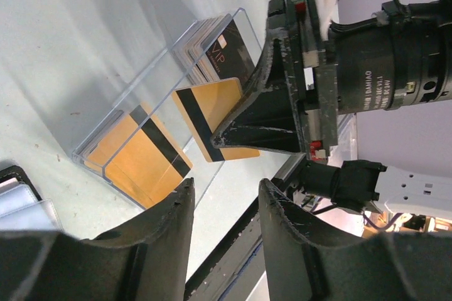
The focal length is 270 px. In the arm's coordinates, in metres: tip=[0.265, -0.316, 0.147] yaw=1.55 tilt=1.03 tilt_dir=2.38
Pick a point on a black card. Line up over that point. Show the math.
Black card: pixel (228, 56)
Going straight down, the gripper lands at: (128, 158)
Offset right in the picture: about 0.103 m
Offset up in the picture: about 0.090 m
Picture right, in the arm's axes = (cos(yaw), sin(yaw)) = (cos(1.55), sin(1.55)) = (0.021, 1.000)
Picture up, in the arm's axes = (-sin(yaw), cos(yaw)) = (-1.000, 0.021)
Move = offset right * picture right + offset up * picture up = 0.103 * (0.021, 1.000) + 0.090 * (-1.000, 0.021) = (-0.088, 0.105) m
Target = tip + move = (0.265, -0.316) + (-0.088, 0.105) = (0.177, -0.211) m
Length of the move = sqrt((-0.088)^2 + 0.105^2) = 0.137 m
Lined up before the move (within 0.02 m)? 0.137 >= 0.02, so no
